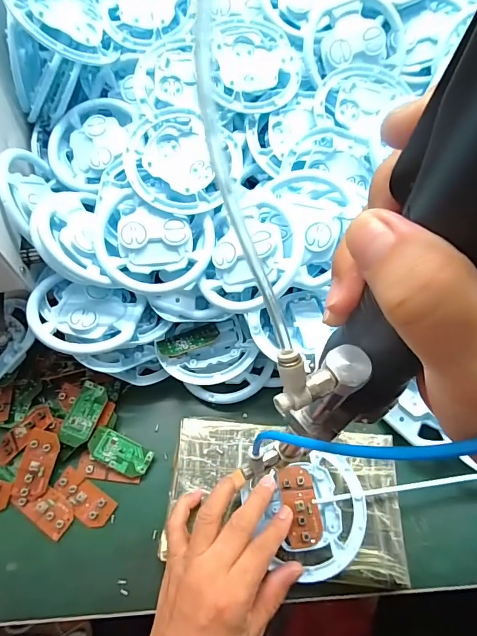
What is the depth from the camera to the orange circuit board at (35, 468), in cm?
37.1
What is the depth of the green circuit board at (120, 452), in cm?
38.2
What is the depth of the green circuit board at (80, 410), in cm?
38.8
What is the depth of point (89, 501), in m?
0.36
